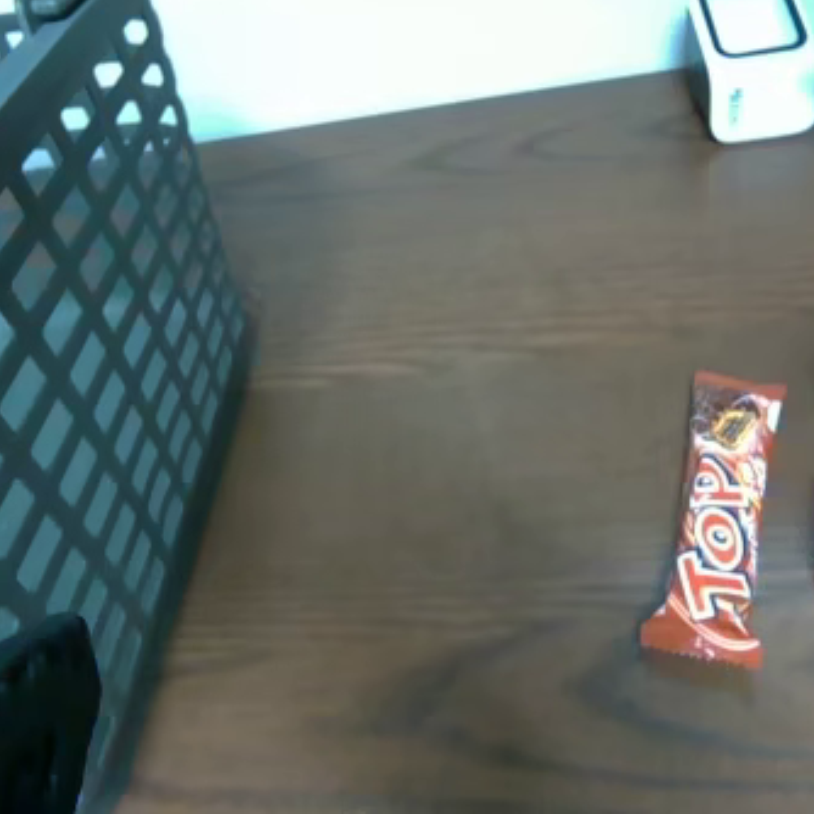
- how far do I still have to push forward to be even with the red TOP candy bar at <695, 627>
In centimeters, please.
- 20.5 cm.
- Tell me which way, left or right, the TCP should go for the red TOP candy bar at <695, 627>.
- Right.
